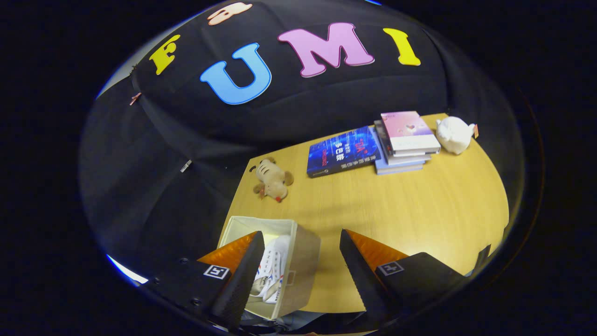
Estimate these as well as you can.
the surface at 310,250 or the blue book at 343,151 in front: The surface at 310,250.
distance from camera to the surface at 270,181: 575mm.
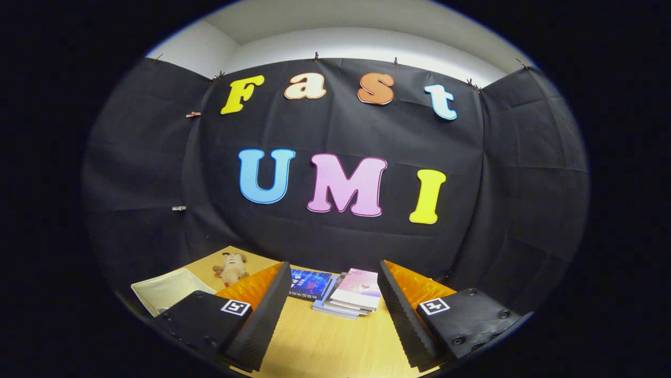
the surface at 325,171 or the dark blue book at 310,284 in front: The dark blue book at 310,284.
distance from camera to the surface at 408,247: 794mm.
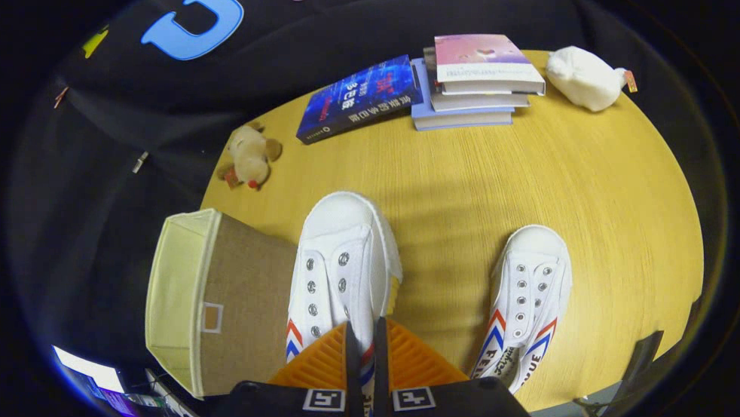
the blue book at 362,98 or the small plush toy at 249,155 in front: The blue book.
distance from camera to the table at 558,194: 253mm.
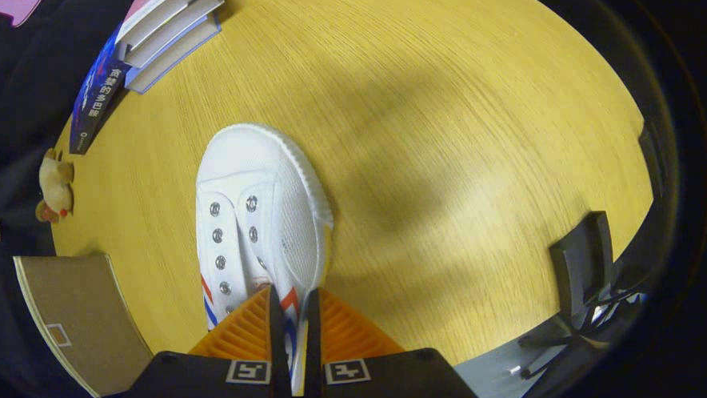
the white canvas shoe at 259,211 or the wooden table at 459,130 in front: The white canvas shoe.
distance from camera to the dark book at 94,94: 225mm.
